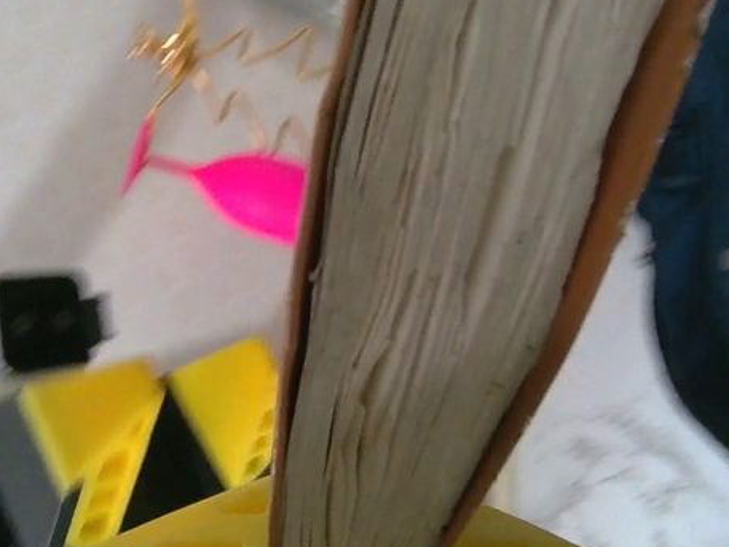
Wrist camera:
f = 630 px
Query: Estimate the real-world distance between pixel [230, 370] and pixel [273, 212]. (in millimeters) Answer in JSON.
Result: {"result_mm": 360}
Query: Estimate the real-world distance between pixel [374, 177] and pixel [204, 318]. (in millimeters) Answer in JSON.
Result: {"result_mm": 761}
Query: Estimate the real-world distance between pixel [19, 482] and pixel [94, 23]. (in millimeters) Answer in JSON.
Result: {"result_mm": 694}
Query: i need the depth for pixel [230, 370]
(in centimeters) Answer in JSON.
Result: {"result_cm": 23.7}
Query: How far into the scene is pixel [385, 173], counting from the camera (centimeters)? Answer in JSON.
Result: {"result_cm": 5.2}
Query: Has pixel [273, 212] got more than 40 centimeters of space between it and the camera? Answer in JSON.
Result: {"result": true}
